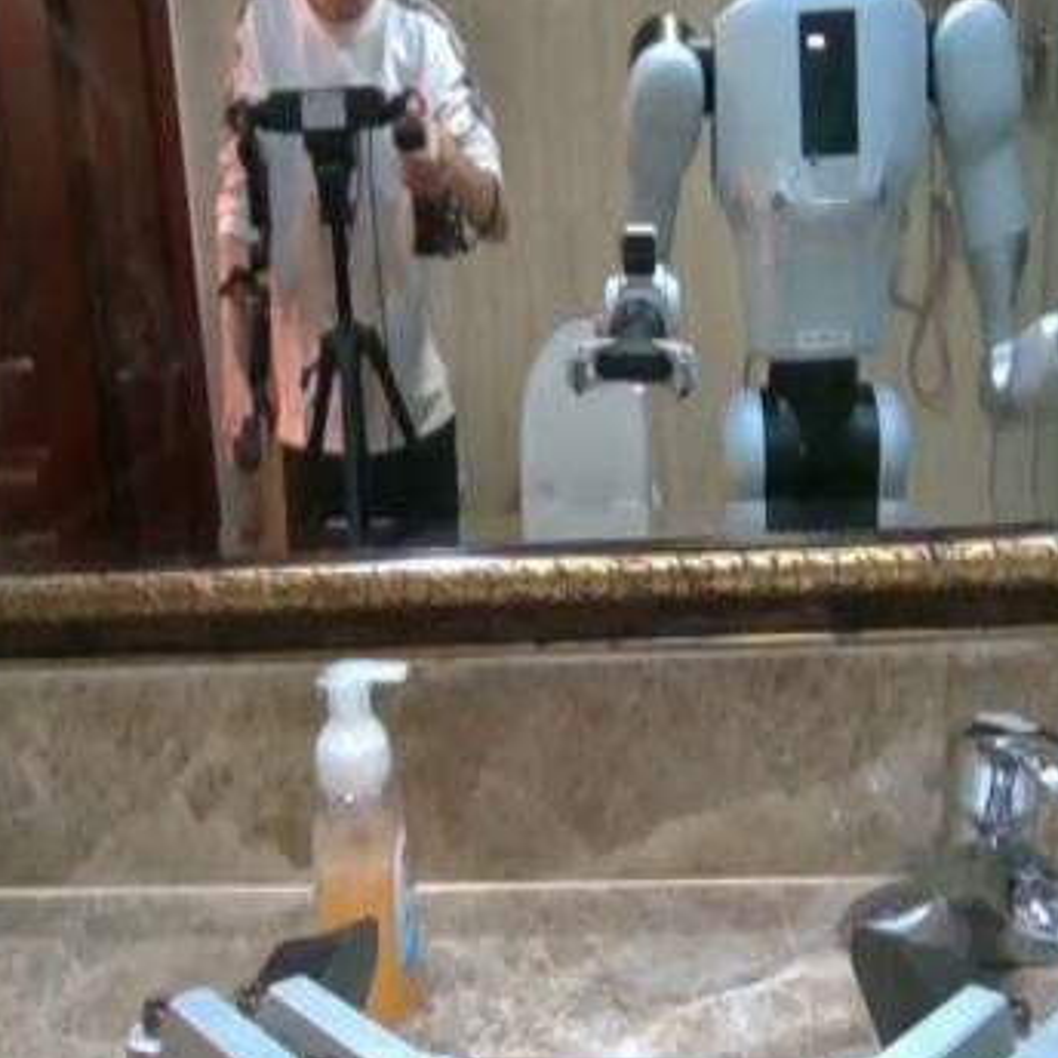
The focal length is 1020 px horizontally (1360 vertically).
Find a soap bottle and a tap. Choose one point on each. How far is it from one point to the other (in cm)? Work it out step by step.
Soap bottle: pixel (358, 822), depth ≈ 55.6 cm
Tap: pixel (988, 908), depth ≈ 52.9 cm
Gap in the image plane ≈ 33.6 cm
Depth gap = 55.6 - 52.9 = 2.7 cm
Straight-line distance = √(gap in the image plane² + depth gap²) = √(33.6² + 2.7²) = 33.7 cm
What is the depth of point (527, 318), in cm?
288.8
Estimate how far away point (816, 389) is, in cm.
127.5
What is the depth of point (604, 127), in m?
2.676
